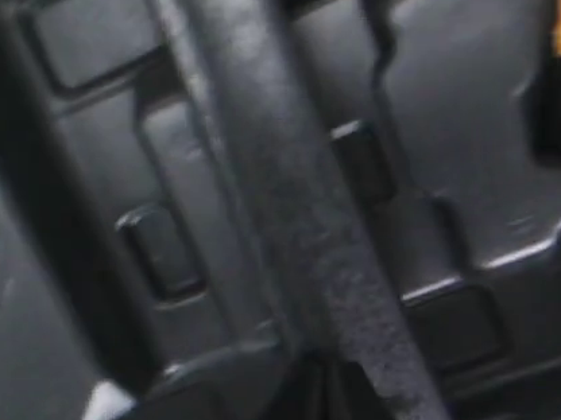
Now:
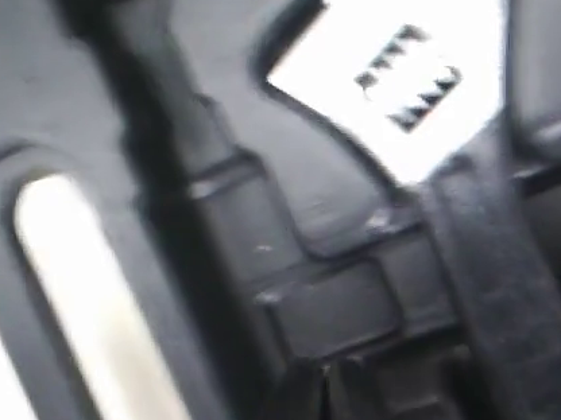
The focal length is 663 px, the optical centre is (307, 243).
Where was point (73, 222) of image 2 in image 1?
out of view
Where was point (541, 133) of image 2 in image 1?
out of view
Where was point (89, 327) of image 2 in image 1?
out of view
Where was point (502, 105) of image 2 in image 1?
out of view
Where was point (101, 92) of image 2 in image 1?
out of view
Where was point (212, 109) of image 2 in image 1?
out of view
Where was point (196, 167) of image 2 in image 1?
out of view
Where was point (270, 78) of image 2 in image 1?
out of view
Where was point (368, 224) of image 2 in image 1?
out of view
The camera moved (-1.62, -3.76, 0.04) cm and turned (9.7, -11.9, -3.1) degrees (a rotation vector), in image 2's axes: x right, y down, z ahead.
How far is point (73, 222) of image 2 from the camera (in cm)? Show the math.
Match in image 1: out of view, so can't triangulate
Depth ≈ 17.0 cm
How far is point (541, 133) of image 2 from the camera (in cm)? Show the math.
Match in image 1: out of view, so can't triangulate
Depth ≈ 12.0 cm
